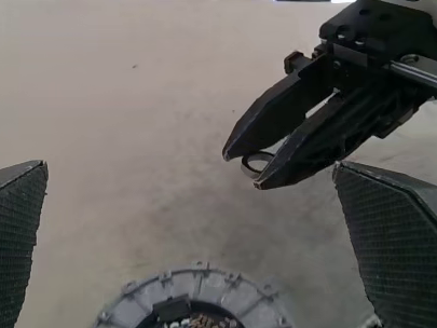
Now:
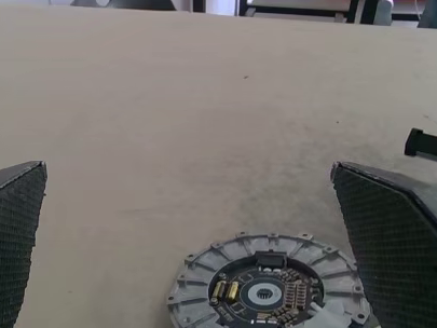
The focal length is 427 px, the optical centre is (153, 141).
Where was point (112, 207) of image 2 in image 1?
hidden
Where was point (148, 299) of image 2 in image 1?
out of view
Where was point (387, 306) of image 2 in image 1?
on the gripper
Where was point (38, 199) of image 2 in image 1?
on the gripper
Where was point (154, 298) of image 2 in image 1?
out of view
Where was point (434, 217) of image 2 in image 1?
on the gripper
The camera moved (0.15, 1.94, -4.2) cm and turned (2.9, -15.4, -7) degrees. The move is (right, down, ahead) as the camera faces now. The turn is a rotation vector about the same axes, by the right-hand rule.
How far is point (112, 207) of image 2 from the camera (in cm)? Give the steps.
Same point in image 1: hidden, so can't triangulate
Depth by eye: about 29.1 cm
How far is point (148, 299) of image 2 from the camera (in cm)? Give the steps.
Same point in image 1: out of view, so can't triangulate
Depth by eye: about 22.4 cm
